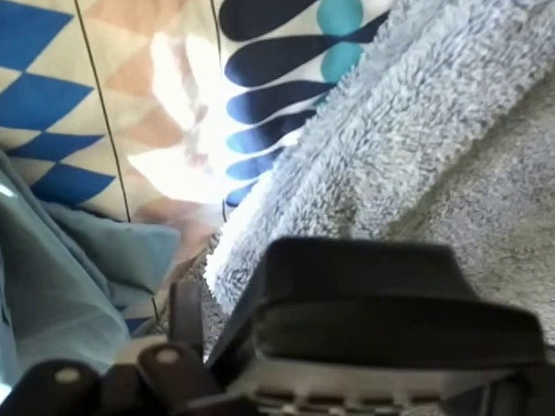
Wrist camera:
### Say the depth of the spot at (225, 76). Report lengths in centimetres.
24.6 cm, roughly.

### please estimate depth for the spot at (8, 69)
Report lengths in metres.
Roughly 0.212 m from the viewpoint.

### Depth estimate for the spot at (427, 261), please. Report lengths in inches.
It's about 5.0 in away.

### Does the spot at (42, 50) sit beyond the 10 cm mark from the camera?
Yes

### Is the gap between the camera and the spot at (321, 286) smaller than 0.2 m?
Yes

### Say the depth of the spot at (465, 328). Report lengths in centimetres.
It's about 11.6 cm away.

